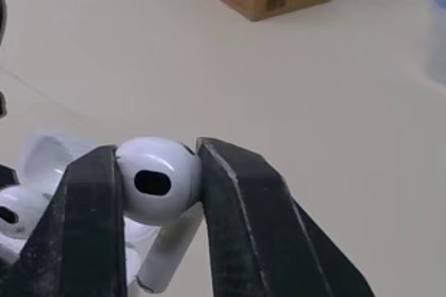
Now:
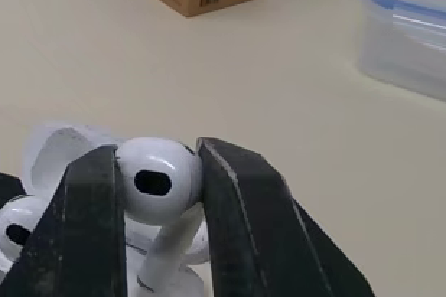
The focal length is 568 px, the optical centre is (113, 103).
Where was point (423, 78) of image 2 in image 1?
out of view
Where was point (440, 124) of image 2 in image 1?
out of view
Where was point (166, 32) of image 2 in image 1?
[230, 36]
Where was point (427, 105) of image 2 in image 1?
out of view
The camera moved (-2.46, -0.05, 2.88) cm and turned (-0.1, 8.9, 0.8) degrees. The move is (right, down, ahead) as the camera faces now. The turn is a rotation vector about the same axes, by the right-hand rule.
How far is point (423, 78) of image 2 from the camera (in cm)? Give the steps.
Same point in image 1: out of view, so can't triangulate
Depth ≈ 45.0 cm
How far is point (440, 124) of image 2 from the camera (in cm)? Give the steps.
Same point in image 1: out of view, so can't triangulate
Depth ≈ 42.1 cm
